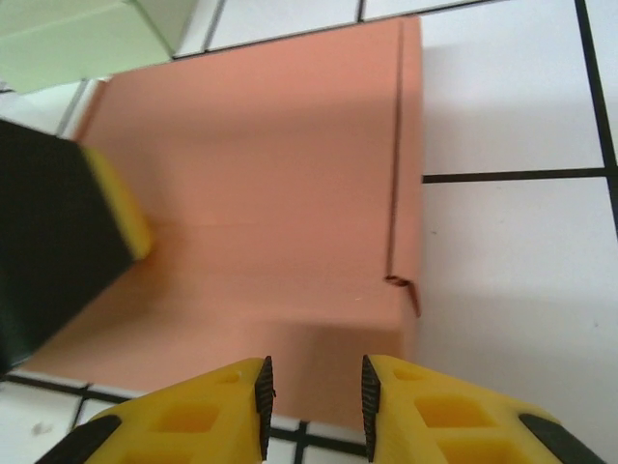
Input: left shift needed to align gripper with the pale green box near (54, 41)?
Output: yes
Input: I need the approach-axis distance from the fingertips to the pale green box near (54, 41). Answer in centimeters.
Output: 20.7 cm more.
